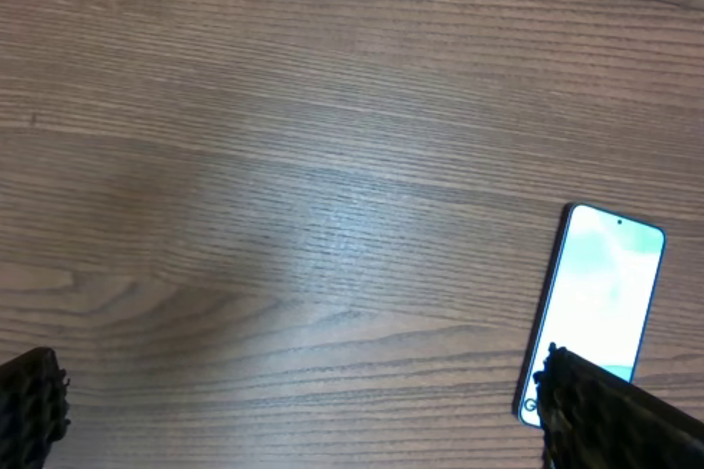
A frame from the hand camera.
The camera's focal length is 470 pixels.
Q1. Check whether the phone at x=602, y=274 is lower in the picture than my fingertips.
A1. no

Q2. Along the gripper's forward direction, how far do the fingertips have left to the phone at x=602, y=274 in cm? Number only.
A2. 20.2

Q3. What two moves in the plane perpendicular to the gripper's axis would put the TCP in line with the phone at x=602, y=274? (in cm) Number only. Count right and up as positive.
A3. (22.0, -11.1)

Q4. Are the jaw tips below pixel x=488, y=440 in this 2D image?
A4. no

